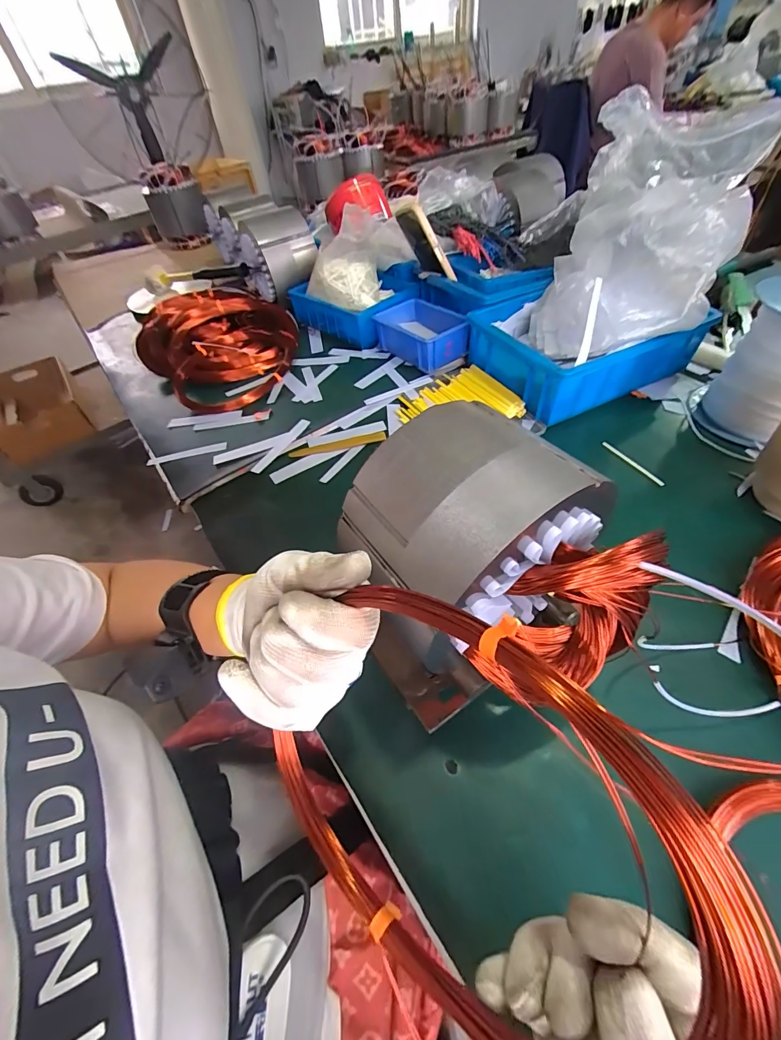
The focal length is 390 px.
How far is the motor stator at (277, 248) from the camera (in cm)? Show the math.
Edge pixels: (253, 215), (282, 302)
Physical size ~ 18.0 cm
Size in the image = sqrt((282 - 253)**2 + (302 - 215)**2) = 92 px
Distance = focal length * physical size / size in the image = 390 * 18.0 / 92 = 76.3 cm
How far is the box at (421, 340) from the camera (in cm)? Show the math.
Edge pixels: (377, 333), (469, 333)
Physical size ~ 14.8 cm
Size in the image = 469 - 377 = 92 px
Distance = focal length * physical size / size in the image = 390 * 14.8 / 92 = 62.7 cm
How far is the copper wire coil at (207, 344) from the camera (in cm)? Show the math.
Edge pixels: (135, 350), (297, 350)
Physical size ~ 28.3 cm
Size in the image = 297 - 135 = 162 px
Distance = focal length * physical size / size in the image = 390 * 28.3 / 162 = 68.1 cm
